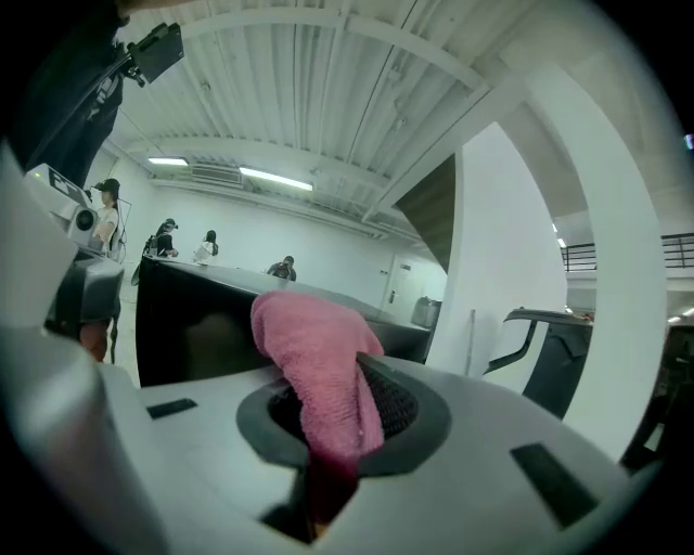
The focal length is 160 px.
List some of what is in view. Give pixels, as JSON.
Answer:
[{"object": "pink cloth", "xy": [316, 348]}]

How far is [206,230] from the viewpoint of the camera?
10.293 feet

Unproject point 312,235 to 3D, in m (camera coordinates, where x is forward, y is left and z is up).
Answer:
(3.616, 0.693, 0.913)

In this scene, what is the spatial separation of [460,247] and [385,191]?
62.54 inches

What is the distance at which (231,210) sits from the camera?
10.693 feet

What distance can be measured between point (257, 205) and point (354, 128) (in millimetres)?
2849

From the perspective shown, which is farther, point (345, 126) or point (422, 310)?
point (422, 310)

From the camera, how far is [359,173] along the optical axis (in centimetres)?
213.1

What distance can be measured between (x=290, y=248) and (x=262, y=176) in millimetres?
1646

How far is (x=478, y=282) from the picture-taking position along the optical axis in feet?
3.295

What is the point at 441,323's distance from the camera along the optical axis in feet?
3.266

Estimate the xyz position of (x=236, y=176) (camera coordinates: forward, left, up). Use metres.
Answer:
(2.612, 2.108, 1.981)

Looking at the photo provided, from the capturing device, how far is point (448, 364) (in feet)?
3.086

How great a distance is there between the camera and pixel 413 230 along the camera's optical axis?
3.262 metres

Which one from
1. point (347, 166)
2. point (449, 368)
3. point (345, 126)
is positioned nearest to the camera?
point (449, 368)

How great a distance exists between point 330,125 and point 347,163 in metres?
0.646

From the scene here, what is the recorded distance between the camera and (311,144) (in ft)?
6.055

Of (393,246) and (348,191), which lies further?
(393,246)
